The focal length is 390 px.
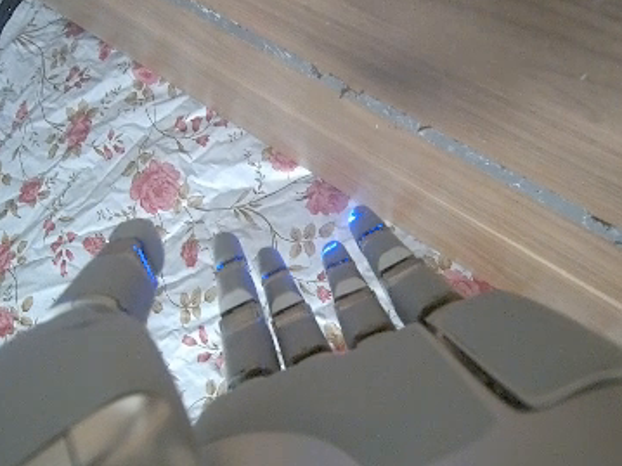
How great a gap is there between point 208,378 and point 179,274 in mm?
144

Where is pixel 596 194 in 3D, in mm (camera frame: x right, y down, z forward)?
(146, -17, 204)

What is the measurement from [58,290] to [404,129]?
0.581 m

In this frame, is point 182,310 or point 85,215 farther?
point 85,215

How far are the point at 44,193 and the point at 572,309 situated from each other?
0.762 m

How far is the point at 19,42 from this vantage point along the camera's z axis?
0.753 metres

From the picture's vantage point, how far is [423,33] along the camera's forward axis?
0.184 m

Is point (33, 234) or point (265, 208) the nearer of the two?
point (265, 208)

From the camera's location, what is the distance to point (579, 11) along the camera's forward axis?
0.434 feet

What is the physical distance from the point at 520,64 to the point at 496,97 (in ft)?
0.081

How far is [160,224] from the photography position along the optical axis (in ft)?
1.942

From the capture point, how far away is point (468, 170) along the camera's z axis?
0.265 m

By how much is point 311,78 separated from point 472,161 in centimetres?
12.8

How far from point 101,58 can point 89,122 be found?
0.111 meters

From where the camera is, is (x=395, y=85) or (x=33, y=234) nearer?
(x=395, y=85)

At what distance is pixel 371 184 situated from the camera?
1.372ft

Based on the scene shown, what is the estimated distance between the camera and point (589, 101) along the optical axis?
159mm

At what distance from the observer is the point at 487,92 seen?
0.625 feet

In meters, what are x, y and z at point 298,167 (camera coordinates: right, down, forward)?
(-0.018, -0.084, 0.557)

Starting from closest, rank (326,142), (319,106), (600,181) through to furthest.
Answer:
(600,181), (319,106), (326,142)

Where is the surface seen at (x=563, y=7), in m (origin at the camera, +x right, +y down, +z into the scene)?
(0.083, -0.067, 0.135)

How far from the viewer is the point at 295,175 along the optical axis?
556 mm

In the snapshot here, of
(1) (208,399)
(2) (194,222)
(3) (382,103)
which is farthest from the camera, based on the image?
(2) (194,222)
